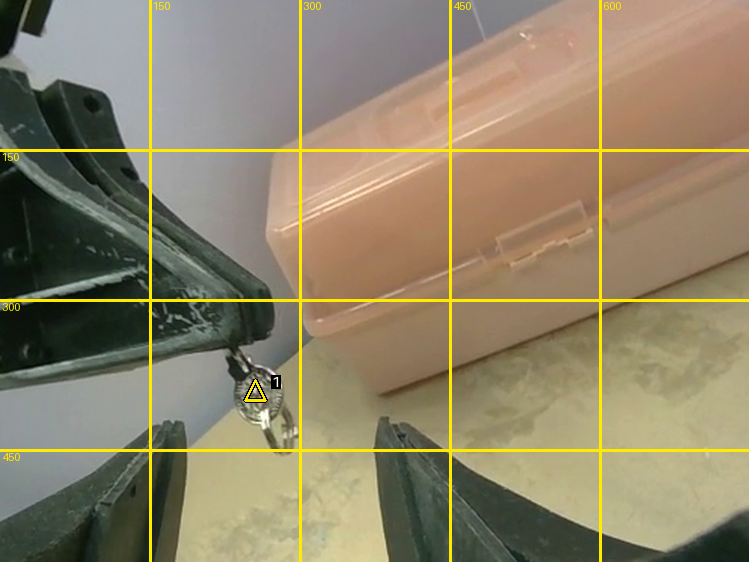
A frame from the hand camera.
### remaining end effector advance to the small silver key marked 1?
0.015 m

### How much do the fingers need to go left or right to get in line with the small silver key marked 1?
left by 0.007 m

